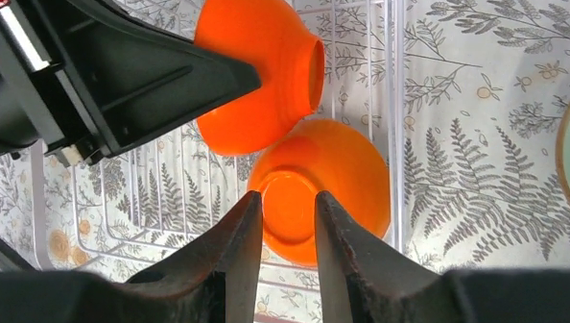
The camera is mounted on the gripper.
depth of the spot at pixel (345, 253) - 8.9 cm
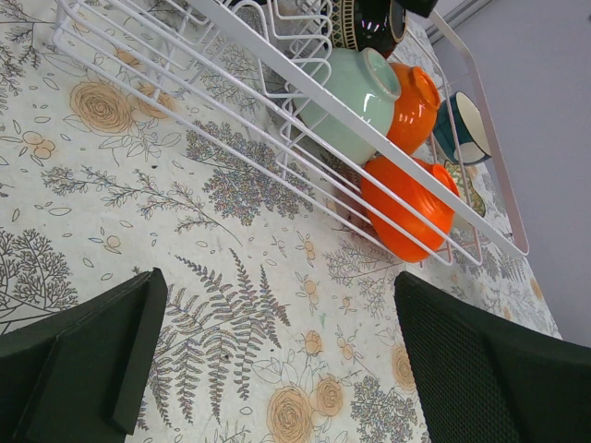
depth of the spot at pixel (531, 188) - 77.9 cm
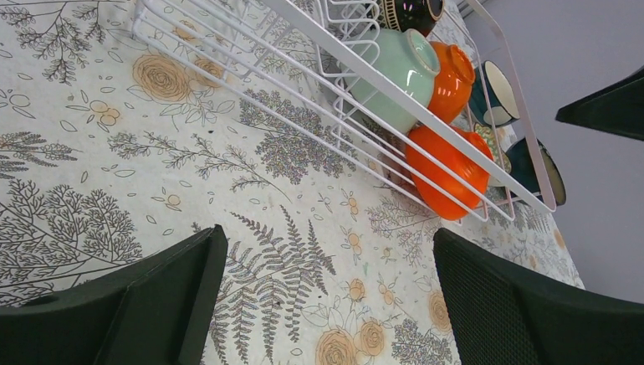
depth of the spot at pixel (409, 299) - 33.7 cm
